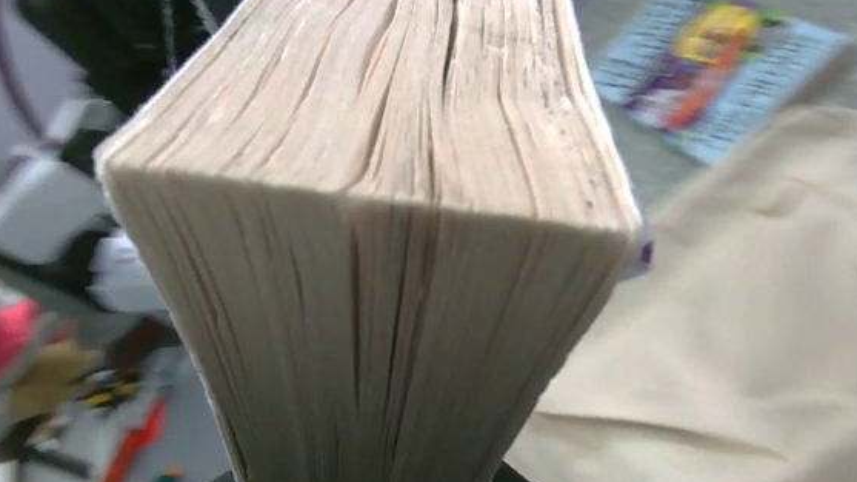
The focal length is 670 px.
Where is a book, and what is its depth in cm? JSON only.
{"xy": [713, 59], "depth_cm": 57.3}
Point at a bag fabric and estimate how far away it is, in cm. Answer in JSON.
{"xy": [803, 382], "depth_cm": 35.8}
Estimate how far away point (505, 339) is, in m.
0.06
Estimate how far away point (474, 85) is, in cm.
7.0
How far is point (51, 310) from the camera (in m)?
0.58
